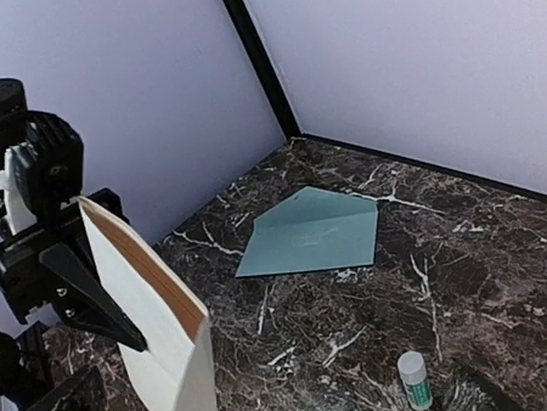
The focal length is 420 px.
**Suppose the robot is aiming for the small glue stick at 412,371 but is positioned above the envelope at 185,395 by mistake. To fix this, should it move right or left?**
right

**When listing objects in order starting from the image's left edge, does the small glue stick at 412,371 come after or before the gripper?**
after

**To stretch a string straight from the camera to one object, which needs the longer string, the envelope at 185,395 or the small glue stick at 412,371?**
the small glue stick

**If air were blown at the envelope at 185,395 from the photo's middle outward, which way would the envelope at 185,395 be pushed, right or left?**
left

